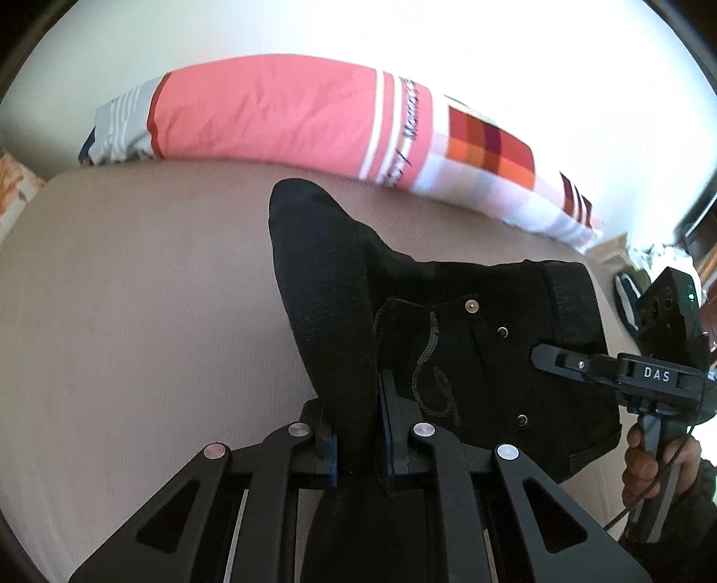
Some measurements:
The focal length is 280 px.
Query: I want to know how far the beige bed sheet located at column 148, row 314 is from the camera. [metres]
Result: 0.177
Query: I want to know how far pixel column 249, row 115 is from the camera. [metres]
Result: 0.257
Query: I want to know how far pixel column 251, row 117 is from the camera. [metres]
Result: 0.259
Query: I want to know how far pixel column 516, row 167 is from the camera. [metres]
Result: 0.330
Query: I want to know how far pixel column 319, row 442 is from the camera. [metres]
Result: 0.080
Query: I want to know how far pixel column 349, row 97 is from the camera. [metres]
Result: 0.265
